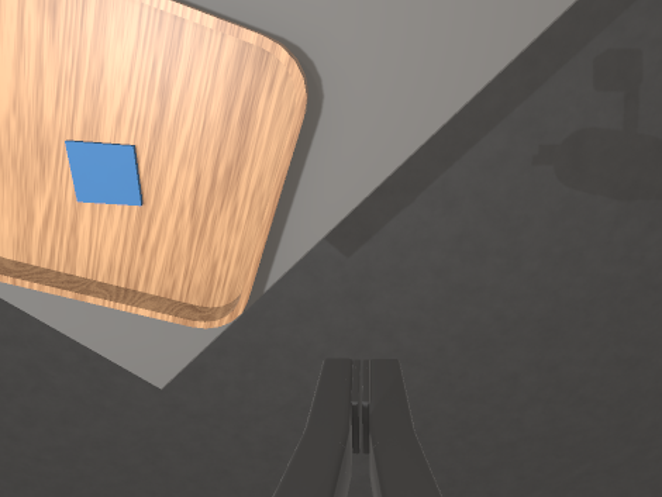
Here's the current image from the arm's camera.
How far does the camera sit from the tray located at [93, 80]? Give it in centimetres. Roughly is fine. 29
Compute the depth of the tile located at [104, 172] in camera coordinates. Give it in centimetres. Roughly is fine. 32
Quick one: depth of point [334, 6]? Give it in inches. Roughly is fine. 10
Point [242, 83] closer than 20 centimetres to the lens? nope
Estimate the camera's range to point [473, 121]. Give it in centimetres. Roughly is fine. 99
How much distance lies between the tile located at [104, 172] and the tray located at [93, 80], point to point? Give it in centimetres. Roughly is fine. 7
